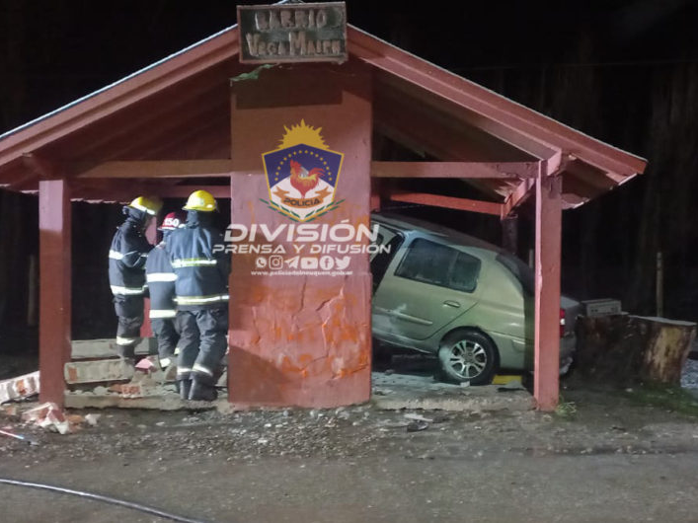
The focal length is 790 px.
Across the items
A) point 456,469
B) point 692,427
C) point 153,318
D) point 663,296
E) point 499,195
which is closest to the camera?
point 456,469

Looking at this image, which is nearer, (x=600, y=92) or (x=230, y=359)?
(x=230, y=359)

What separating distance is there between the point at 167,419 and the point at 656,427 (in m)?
4.36

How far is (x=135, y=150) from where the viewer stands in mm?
7920

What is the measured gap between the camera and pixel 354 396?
294 inches

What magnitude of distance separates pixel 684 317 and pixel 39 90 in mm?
16600

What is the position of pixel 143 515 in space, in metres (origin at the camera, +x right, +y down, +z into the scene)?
(-1.28, 1.58, 4.90)

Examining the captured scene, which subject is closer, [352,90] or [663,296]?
[352,90]

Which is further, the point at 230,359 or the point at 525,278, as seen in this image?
the point at 525,278

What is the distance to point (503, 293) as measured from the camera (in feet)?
30.0

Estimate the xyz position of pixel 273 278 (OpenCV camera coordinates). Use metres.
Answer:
(-0.71, 0.16, 7.46)

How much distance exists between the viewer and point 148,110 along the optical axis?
7331mm

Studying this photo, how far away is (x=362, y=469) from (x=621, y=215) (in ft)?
64.8

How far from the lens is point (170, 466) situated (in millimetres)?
5900

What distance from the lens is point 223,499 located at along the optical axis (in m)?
5.18

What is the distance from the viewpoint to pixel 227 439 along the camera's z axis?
6.60 metres

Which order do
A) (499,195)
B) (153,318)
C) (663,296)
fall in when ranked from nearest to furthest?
(153,318), (499,195), (663,296)

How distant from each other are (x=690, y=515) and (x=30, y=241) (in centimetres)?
1754

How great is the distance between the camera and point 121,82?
681 centimetres

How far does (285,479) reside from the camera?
565 centimetres

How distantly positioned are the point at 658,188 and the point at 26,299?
1529cm

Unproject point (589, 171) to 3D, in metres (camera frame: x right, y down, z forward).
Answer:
(2.27, -0.85, 7.60)

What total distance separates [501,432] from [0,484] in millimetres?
3974
